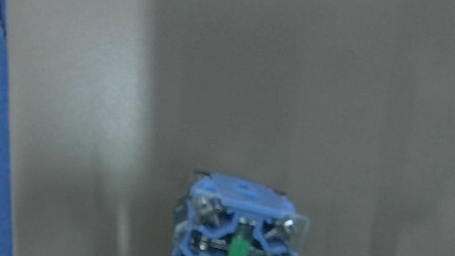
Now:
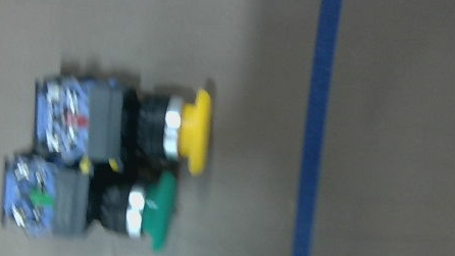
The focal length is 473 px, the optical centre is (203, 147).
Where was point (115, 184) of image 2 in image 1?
out of view
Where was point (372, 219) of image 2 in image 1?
out of view
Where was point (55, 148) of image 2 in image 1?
out of view
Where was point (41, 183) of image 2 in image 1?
out of view
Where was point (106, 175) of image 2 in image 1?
out of view
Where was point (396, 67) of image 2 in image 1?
out of view
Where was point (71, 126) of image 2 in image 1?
out of view
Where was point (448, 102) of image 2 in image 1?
out of view
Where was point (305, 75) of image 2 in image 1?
out of view
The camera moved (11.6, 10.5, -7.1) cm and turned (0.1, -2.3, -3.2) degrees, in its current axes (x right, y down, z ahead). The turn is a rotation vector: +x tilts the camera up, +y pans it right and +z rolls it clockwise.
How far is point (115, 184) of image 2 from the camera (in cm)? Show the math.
Match in image 1: out of view, so can't triangulate
Depth ≈ 22.8 cm
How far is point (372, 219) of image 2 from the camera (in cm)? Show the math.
Match in image 1: out of view, so can't triangulate
Depth ≈ 25.2 cm
